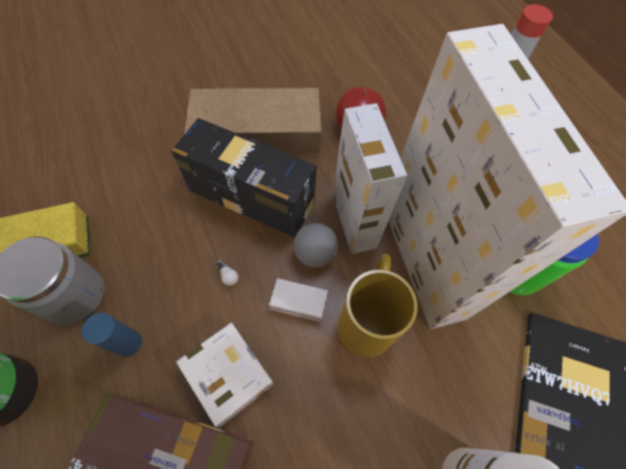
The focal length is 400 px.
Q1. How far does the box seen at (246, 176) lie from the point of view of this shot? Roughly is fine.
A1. 0.48m

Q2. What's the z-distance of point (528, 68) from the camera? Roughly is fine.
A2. 0.31m

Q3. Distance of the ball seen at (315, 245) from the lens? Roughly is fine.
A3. 0.48m

